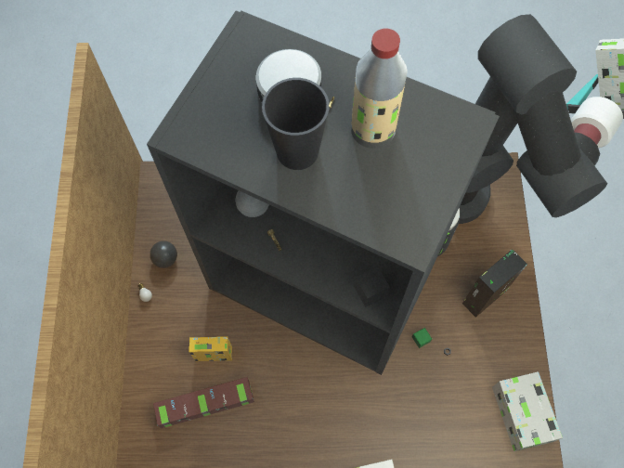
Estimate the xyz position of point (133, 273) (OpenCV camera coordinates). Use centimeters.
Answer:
(-37.5, 8.3, 150.7)

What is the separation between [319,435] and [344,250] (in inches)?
15.93

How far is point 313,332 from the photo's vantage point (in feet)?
4.740

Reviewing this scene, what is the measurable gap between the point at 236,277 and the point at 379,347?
0.323 metres

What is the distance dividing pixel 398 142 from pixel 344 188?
9.6cm

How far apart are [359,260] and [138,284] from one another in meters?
0.526

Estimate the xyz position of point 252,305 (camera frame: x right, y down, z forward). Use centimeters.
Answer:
(-12.1, 14.4, 146.7)

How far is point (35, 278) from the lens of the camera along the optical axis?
240.3 cm

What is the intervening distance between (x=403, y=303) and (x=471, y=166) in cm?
20.9

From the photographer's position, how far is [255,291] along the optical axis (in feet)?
4.850

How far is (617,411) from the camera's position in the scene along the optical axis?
7.334 ft

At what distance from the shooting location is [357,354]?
142.8 cm

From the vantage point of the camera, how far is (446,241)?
1445 millimetres

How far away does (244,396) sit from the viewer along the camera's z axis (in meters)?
1.370

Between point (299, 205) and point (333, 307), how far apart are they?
0.595 metres

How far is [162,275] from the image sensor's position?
1505 mm

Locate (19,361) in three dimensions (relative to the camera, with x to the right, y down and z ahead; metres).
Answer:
(-0.941, 0.412, 2.295)

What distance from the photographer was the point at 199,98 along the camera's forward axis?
96.2 centimetres
